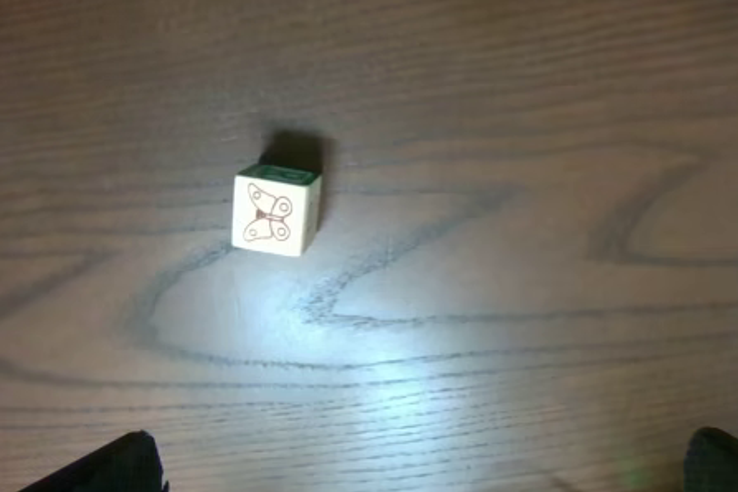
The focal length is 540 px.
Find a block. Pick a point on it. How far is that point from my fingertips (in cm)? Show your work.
Where the fingertips would meet: at (413, 471), depth ≈ 9.5 cm
Block: at (278, 192), depth ≈ 21.3 cm
Forward = object depth - fingertip depth = 21.3 - 9.5 = 11.8 cm
Right of the fingertips ≈ -5.4 cm
Down from the fingertips ≈ -6.8 cm
Straight-line distance = √(forward² + right² + down²) = √(11.8² + (-5.4)² + (-6.8)²) = 14.7 cm
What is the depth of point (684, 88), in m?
0.22
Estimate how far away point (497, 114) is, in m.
0.23
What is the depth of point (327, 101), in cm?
22.9
